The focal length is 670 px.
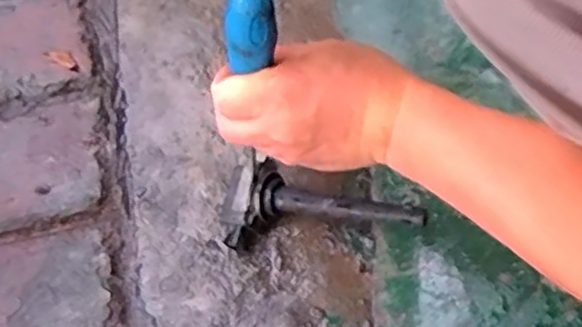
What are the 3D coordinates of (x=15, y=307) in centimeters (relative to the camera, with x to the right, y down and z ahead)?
(-22.2, 11.6, 54.1)

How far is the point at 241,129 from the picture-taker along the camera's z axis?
1.339ft

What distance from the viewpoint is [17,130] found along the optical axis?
58.7 centimetres

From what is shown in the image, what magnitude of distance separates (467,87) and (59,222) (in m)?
0.36

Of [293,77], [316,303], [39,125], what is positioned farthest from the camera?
[39,125]

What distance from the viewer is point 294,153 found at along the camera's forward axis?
0.40 meters

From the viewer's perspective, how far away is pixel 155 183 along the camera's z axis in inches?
22.46

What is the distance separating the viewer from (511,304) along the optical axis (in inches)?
19.41

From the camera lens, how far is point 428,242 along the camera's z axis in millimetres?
524

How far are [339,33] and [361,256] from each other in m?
0.20

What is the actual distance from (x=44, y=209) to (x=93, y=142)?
0.07 meters

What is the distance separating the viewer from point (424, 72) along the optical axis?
570mm

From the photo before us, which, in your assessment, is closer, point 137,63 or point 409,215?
point 409,215

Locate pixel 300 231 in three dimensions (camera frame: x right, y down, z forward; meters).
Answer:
(0.008, 0.056, 0.554)

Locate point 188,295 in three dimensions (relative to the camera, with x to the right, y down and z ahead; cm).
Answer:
(-8.2, 10.6, 53.7)

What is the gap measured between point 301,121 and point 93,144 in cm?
27.0

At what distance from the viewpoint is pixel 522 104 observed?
533 mm

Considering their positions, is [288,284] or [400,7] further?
[400,7]

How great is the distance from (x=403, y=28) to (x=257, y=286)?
255mm

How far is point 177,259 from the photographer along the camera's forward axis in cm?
54.8

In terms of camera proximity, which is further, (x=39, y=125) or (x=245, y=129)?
(x=39, y=125)

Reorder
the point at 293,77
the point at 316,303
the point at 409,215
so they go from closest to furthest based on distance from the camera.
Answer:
the point at 293,77
the point at 409,215
the point at 316,303

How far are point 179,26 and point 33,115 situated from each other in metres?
0.15
